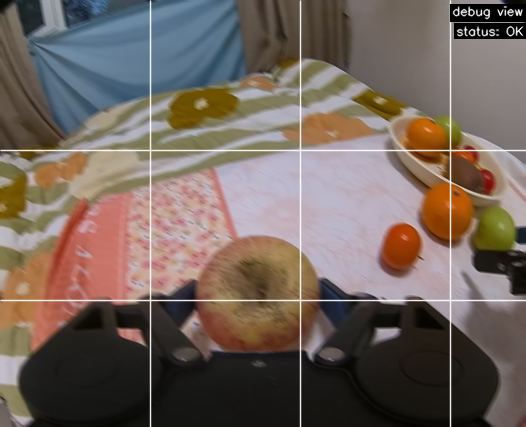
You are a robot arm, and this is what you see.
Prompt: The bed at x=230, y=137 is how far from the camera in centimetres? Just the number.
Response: 67.4

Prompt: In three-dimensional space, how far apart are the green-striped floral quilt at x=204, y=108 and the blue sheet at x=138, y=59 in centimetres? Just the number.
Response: 69.8

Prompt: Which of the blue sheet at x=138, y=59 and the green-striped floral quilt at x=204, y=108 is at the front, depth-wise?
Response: green-striped floral quilt

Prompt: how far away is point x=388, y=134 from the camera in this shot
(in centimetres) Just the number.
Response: 32.7

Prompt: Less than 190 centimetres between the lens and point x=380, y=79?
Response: yes

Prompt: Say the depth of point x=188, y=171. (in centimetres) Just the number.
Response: 61.0

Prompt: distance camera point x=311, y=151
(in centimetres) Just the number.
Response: 30.1

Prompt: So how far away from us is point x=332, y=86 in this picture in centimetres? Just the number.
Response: 91.4

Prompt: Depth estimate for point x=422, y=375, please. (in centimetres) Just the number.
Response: 4.4

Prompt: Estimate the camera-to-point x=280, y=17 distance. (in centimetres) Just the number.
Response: 84.1

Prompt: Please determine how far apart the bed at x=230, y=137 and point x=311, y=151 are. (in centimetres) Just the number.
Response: 43.3

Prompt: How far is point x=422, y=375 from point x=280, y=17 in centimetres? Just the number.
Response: 130.9

